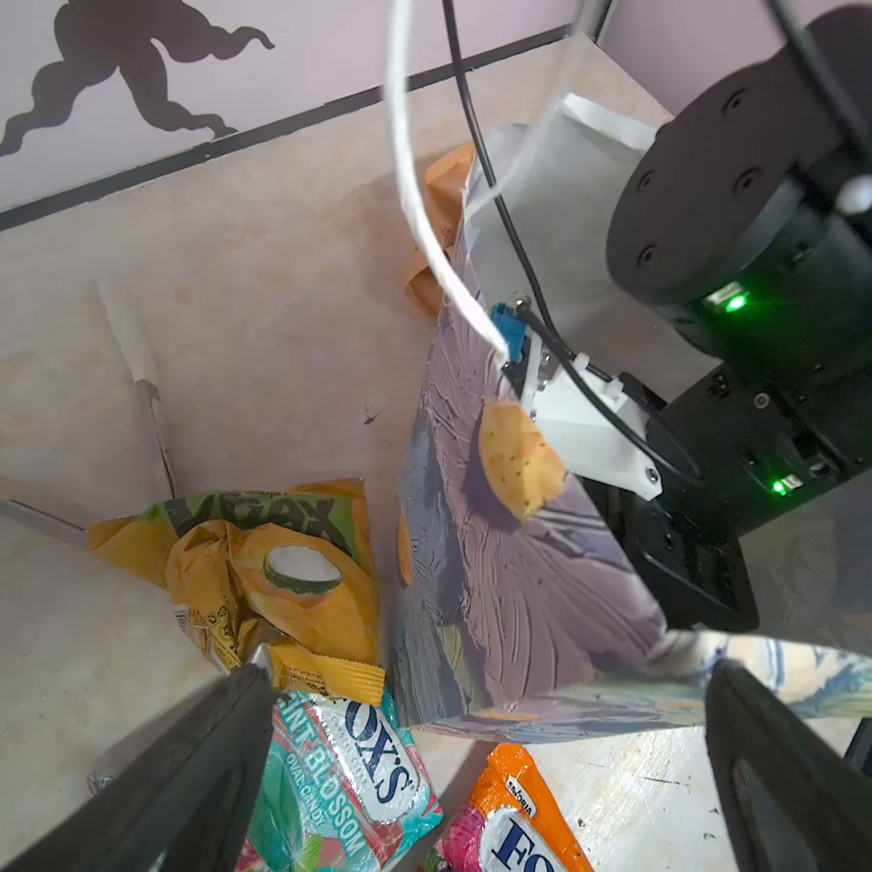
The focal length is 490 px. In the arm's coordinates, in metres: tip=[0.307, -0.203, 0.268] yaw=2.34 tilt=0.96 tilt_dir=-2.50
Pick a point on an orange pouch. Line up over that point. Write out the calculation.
Orange pouch: at (511, 816)
Going straight down, the gripper lands at: (430, 691)
Error right in the picture ≈ 0.064 m
Error up in the picture ≈ -0.063 m
Picture right, in the arm's axes = (cos(yaw), sin(yaw)) = (cos(2.34), sin(2.34)) = (-0.696, 0.718)
Picture up, in the arm's axes = (-sin(yaw), cos(yaw)) = (-0.718, -0.696)
Move = error right × picture right + error up × picture up = 0.064 × (-0.696, 0.718) + (-0.063) × (-0.718, -0.696) = (0.001, 0.090) m
Target = tip + move = (0.307, -0.203) + (0.001, 0.090) = (0.308, -0.113) m
Distance to move = √(0.001² + 0.090²) = 0.090 m
Lined up before the move (within 0.02 m)? 0.090 ≥ 0.02, so no
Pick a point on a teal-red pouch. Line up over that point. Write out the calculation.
Teal-red pouch: at (353, 793)
Going straight down, the gripper lands at: (430, 691)
Error right in the picture ≈ -0.030 m
Error up in the picture ≈ -0.046 m
Picture right, in the arm's axes = (cos(yaw), sin(yaw)) = (cos(2.34), sin(2.34)) = (-0.696, 0.718)
Picture up, in the arm's axes = (-sin(yaw), cos(yaw)) = (-0.718, -0.696)
Move = error right × picture right + error up × picture up = -0.030 × (-0.696, 0.718) + (-0.046) × (-0.718, -0.696) = (0.054, 0.010) m
Target = tip + move = (0.307, -0.203) + (0.054, 0.010) = (0.361, -0.193) m
Distance to move = √(0.054² + 0.010²) = 0.055 m
Lined up before the move (within 0.02 m)? 0.055 ≥ 0.02, so no
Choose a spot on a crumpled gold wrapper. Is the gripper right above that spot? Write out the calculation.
Crumpled gold wrapper: at (277, 582)
Going straight down, the gripper lands at: (430, 691)
Error right in the picture ≈ -0.076 m
Error up in the picture ≈ 0.048 m
Picture right, in the arm's axes = (cos(yaw), sin(yaw)) = (cos(2.34), sin(2.34)) = (-0.696, 0.718)
Picture up, in the arm's axes = (-sin(yaw), cos(yaw)) = (-0.718, -0.696)
Move = error right × picture right + error up × picture up = -0.076 × (-0.696, 0.718) + 0.048 × (-0.718, -0.696) = (0.018, -0.088) m
Target = tip + move = (0.307, -0.203) + (0.018, -0.088) = (0.325, -0.291) m
Distance to move = √(0.018² + (-0.088)²) = 0.090 m
Lined up (within 0.02 m)? 0.090 ≥ 0.02, so no
